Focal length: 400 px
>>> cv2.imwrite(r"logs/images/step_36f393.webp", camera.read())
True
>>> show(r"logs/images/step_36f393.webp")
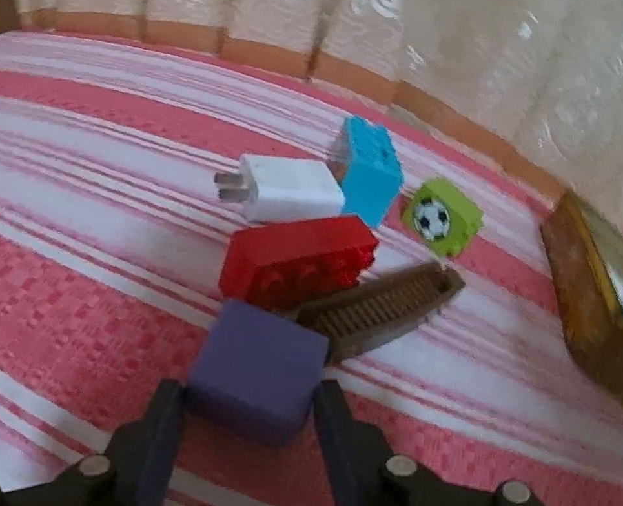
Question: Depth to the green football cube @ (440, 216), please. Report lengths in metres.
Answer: 0.234 m

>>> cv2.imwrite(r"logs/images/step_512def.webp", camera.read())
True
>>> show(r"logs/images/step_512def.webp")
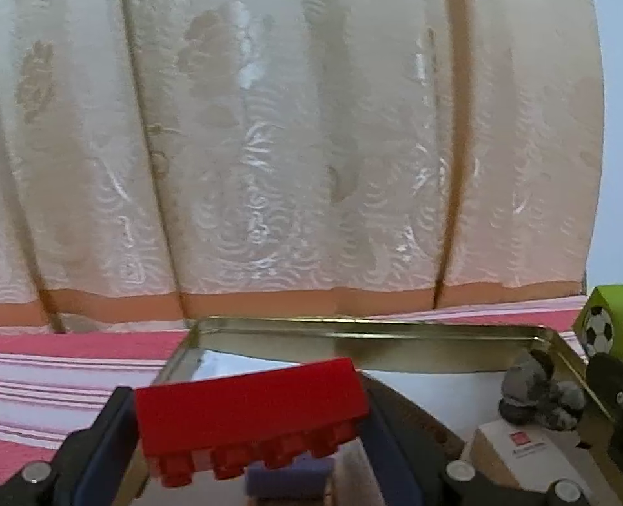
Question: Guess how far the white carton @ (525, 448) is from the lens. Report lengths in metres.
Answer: 0.179 m

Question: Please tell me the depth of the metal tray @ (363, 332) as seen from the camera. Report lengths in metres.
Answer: 0.295 m

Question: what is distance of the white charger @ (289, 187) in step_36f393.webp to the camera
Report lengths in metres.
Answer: 0.191 m

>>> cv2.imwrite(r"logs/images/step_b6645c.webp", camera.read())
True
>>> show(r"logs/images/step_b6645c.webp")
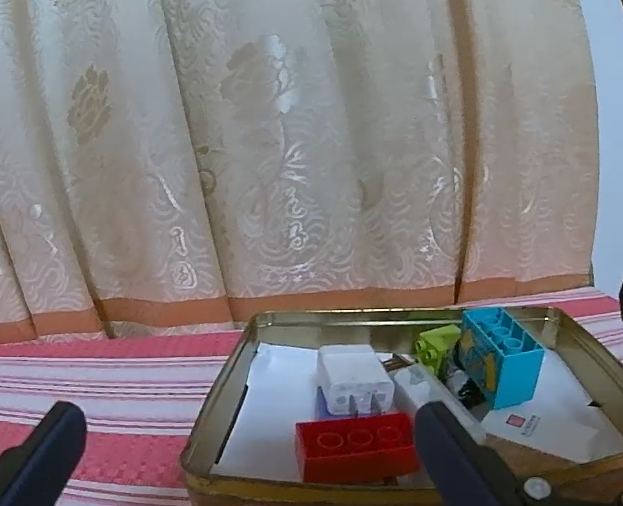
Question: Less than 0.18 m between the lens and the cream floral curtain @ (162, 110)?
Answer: no

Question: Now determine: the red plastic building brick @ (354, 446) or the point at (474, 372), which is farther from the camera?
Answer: the point at (474, 372)

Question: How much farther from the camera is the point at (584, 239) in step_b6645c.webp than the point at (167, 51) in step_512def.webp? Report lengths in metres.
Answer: 0.175 m

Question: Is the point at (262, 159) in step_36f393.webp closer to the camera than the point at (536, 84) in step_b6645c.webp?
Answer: yes

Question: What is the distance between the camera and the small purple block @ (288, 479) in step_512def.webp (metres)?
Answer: 0.159 m

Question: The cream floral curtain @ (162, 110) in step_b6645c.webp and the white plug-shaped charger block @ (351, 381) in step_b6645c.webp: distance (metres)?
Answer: 0.299 m

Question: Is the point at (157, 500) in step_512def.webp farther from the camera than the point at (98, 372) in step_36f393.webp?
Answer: yes

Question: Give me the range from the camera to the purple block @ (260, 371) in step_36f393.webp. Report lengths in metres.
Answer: 0.113 m

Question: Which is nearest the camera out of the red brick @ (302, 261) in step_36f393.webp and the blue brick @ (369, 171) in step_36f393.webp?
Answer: the red brick

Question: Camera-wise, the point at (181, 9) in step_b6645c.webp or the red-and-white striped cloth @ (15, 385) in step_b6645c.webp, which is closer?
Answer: the red-and-white striped cloth @ (15, 385) in step_b6645c.webp

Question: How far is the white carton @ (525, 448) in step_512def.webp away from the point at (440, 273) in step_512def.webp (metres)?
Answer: 0.255 m

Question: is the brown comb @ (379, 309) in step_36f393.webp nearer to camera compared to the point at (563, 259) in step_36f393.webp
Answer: yes

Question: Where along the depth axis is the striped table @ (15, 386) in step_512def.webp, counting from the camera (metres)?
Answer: 0.255 m

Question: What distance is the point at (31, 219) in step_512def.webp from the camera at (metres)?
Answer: 0.338 m

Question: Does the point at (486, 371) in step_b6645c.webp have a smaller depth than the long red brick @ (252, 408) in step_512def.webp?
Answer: no

